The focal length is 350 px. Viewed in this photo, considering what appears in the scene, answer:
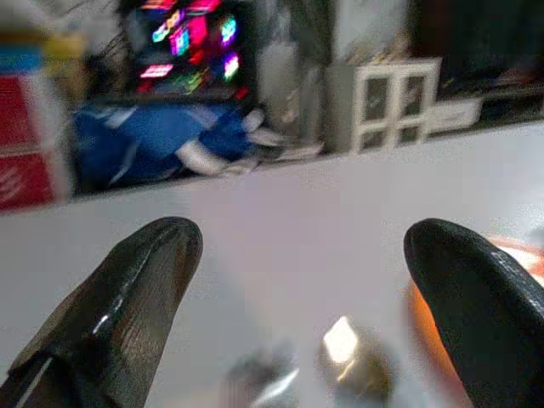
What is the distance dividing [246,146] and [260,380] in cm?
65.4

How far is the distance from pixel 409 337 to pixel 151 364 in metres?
0.262

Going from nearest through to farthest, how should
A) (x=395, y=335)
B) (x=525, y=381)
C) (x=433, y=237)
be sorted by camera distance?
1. (x=525, y=381)
2. (x=433, y=237)
3. (x=395, y=335)

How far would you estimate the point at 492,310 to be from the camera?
67 mm

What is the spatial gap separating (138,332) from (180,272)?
0.026 metres

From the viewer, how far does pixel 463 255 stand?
0.256 ft

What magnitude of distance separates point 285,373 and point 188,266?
7.71 inches

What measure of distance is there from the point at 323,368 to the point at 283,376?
31mm

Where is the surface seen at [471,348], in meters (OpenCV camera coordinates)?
(0.043, 0.031, 0.074)

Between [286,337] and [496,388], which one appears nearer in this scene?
[496,388]

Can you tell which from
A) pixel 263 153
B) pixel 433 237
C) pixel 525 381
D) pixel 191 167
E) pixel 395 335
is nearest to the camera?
pixel 525 381

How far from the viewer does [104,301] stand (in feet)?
0.199

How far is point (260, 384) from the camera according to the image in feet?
0.817

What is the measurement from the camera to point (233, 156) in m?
0.811

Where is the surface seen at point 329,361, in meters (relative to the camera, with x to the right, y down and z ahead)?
(0.041, 0.120, 0.264)

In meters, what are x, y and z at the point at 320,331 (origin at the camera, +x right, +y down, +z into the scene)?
(0.038, 0.108, 0.294)

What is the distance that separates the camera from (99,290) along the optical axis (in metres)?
0.063

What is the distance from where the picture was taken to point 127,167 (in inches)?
26.55

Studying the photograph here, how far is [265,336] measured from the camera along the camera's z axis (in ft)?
0.952

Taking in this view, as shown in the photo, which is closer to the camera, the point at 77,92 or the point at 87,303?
the point at 87,303

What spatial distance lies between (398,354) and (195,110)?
2.162ft

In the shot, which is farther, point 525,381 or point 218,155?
point 218,155

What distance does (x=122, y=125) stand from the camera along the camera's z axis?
0.653 meters
